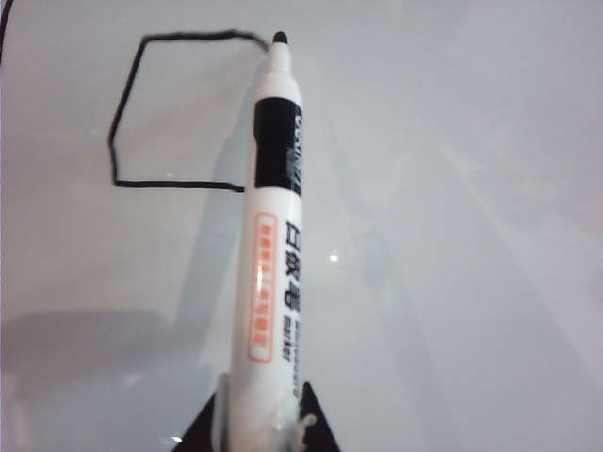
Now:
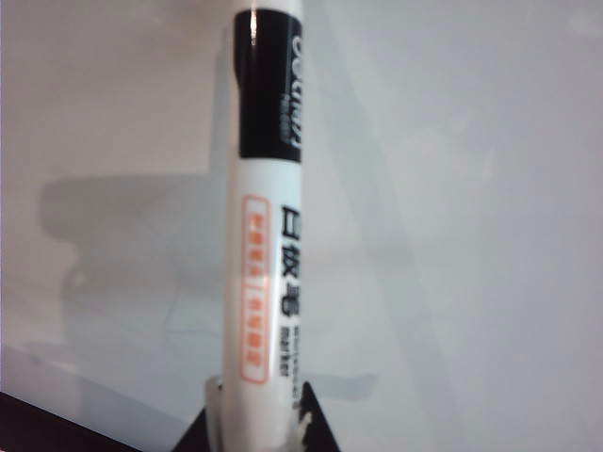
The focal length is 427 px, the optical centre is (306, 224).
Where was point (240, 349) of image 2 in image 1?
moved
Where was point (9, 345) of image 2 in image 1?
out of view
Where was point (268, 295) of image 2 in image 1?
moved
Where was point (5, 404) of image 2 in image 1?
out of view
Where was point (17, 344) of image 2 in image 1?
out of view
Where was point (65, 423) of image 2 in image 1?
out of view
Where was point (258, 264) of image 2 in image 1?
moved
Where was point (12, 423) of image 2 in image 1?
out of view
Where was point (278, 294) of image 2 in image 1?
moved
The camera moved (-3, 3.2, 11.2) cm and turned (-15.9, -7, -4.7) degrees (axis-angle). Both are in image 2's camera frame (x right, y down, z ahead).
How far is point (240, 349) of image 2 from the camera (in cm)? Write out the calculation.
Match in image 1: it moved, so can't triangulate
Estimated depth ≈ 8.7 cm
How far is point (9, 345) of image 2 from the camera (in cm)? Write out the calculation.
Match in image 1: out of view, so can't triangulate
Estimated depth ≈ 31.1 cm
